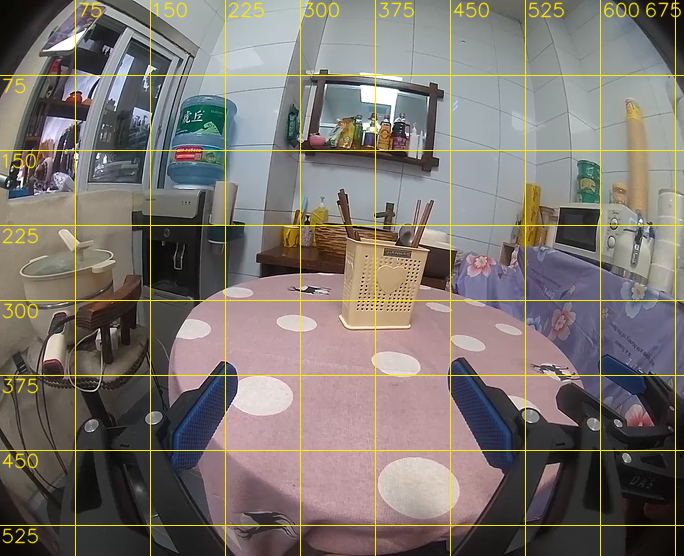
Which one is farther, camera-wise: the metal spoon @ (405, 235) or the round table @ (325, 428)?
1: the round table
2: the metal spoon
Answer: 2
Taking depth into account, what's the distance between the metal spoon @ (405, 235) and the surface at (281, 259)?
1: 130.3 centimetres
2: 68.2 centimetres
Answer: 2
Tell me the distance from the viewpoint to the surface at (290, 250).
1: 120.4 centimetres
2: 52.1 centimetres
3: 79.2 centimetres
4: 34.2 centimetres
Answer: 1
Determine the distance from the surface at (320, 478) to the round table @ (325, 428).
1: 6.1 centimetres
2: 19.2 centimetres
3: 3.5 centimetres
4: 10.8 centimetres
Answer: 1
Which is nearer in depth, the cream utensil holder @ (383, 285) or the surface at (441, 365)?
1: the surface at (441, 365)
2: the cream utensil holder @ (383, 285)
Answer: 1
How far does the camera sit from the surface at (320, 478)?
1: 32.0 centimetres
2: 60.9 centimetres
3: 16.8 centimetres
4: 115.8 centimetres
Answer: 3
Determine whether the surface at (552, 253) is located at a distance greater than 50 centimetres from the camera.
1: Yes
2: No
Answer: 1
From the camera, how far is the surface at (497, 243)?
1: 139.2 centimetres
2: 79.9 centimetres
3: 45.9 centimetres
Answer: 1
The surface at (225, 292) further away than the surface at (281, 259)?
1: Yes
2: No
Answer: 2
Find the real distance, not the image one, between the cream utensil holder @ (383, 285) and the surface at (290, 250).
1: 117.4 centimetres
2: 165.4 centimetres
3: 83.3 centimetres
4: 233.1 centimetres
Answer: 3
